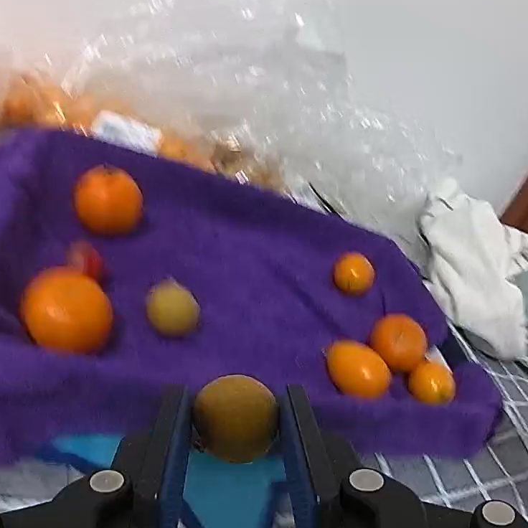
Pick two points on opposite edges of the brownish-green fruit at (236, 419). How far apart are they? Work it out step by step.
Real size ≈ 2.4 cm
Edge pixels: (236, 375), (236, 463)
Apparent size = 463 − 375 = 88 px
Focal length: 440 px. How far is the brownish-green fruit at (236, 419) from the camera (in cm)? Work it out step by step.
Distance = focal length × real size ÷ apparent size = 440 × 2.4 ÷ 88 = 12.0 cm
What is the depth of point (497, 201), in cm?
65.0
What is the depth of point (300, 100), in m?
0.43
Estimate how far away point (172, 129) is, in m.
0.39
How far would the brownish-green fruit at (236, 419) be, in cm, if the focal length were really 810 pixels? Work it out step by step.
Distance = focal length × real size ÷ apparent size = 810 × 2.4 ÷ 88 = 22.1 cm
